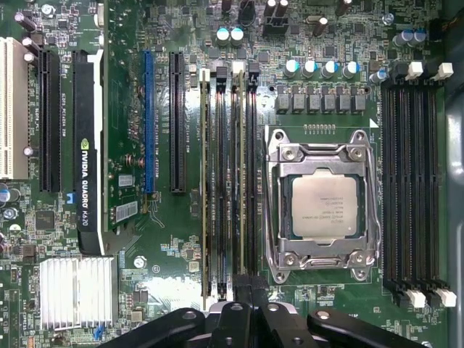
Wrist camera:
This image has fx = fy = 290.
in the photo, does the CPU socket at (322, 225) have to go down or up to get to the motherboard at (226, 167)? Up.
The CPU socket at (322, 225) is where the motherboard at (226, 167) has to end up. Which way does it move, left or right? Right.
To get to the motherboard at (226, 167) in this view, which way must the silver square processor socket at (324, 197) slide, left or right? Left.
